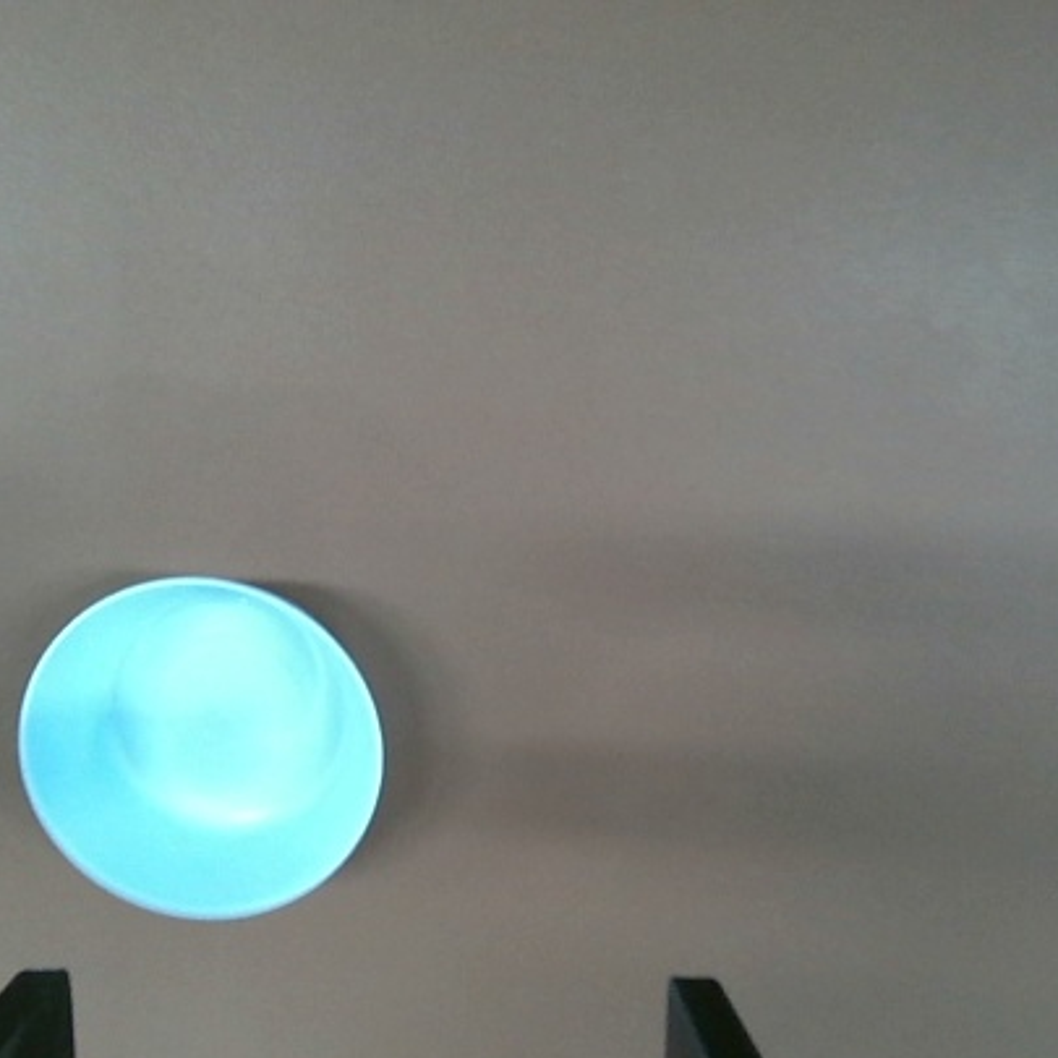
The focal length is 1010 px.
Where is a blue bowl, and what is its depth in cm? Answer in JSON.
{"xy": [199, 743], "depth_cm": 37.3}
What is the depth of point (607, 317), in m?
0.339
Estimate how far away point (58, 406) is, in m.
0.345
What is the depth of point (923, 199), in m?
0.330
